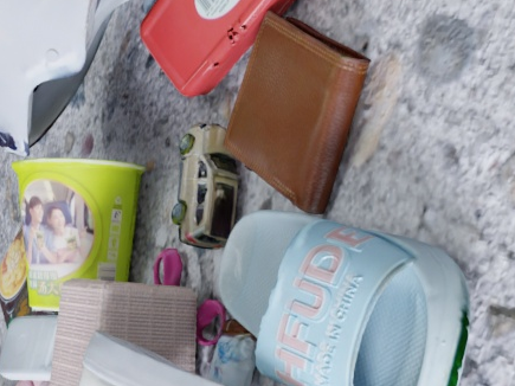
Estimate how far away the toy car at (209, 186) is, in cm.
77.7
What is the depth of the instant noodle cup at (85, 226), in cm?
90.4
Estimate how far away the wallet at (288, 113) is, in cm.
70.7
